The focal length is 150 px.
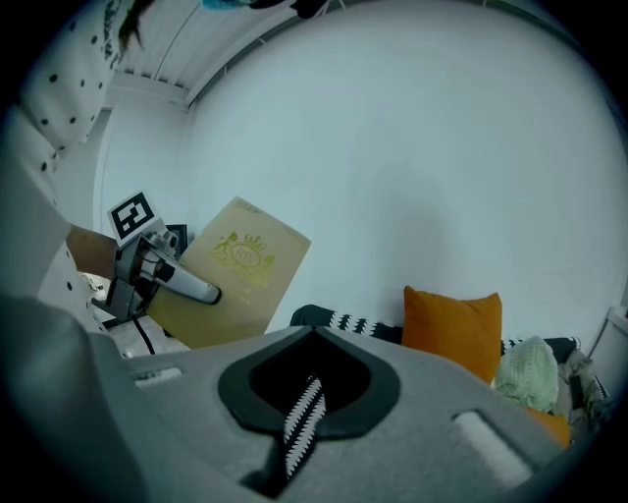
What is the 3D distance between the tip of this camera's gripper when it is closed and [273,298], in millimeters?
123

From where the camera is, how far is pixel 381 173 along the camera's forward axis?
454 mm

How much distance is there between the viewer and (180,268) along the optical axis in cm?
14.9

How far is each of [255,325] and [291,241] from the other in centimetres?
14.3

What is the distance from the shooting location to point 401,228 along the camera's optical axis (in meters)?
0.450

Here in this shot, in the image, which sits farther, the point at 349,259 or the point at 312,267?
the point at 312,267

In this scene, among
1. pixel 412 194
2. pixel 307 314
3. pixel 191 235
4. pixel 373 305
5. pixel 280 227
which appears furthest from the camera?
pixel 191 235

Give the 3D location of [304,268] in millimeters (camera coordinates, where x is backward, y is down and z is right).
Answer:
(-638, 70, -54)

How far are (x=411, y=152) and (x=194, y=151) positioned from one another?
184.9 cm

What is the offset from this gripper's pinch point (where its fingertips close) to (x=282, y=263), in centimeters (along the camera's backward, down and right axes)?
(-12.5, -3.5, -4.8)

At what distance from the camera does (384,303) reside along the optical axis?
0.502 metres

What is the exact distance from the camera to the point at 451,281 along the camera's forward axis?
38.6 centimetres

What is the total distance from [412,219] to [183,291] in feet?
1.893

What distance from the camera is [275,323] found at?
2.516 feet

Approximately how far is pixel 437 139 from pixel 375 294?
58.6 cm

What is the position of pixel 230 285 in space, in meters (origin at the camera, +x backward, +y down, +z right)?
(-0.193, 0.047, -0.124)

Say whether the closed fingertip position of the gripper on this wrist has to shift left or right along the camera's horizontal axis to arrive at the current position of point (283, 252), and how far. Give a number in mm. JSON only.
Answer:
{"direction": "left", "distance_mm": 48}

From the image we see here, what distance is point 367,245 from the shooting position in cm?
51.0

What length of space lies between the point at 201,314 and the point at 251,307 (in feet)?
0.231

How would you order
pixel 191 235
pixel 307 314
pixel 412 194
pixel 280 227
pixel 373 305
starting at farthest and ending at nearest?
pixel 191 235 > pixel 307 314 > pixel 373 305 > pixel 412 194 > pixel 280 227

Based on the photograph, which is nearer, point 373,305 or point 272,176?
point 373,305

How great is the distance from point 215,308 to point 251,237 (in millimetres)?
119

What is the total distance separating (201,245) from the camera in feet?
0.612

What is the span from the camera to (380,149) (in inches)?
17.33

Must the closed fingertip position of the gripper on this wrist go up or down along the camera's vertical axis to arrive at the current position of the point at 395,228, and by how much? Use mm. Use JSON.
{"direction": "up", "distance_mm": 133}

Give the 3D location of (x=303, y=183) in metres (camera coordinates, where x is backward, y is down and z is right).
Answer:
(-0.592, -0.291, -0.056)

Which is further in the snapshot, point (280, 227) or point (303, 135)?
point (303, 135)
